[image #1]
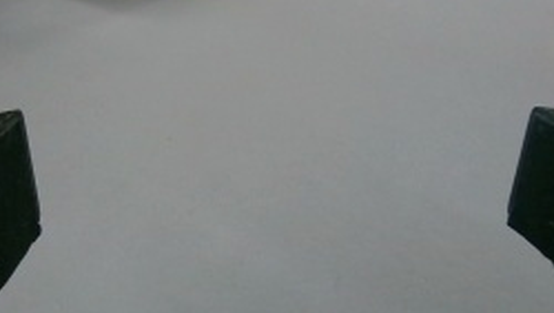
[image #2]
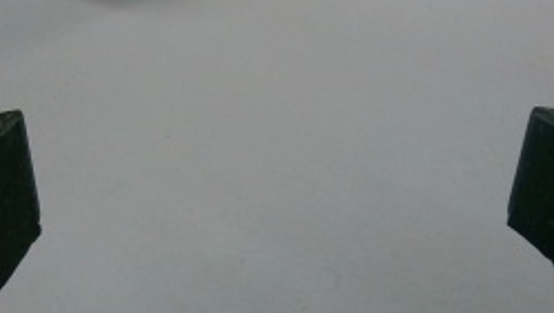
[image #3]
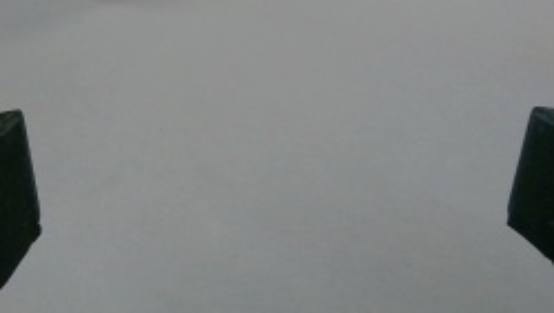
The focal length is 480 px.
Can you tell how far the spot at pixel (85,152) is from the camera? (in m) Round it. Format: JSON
{"estimate_m": 0.20}
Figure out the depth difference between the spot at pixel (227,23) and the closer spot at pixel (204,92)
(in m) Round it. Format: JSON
{"estimate_m": 0.05}
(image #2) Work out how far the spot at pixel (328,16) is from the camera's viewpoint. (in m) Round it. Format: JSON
{"estimate_m": 0.31}
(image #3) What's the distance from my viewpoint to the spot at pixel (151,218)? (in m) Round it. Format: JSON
{"estimate_m": 0.17}
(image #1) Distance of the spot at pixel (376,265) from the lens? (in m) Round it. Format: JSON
{"estimate_m": 0.17}
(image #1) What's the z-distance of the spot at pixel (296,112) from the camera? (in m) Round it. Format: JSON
{"estimate_m": 0.23}
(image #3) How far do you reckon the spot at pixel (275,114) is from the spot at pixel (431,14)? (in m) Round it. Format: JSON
{"estimate_m": 0.13}
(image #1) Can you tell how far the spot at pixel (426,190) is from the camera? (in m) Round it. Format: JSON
{"estimate_m": 0.19}
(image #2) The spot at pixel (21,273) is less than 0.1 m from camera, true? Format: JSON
{"estimate": false}
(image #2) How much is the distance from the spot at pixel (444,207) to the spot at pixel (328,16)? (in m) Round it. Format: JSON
{"estimate_m": 0.16}
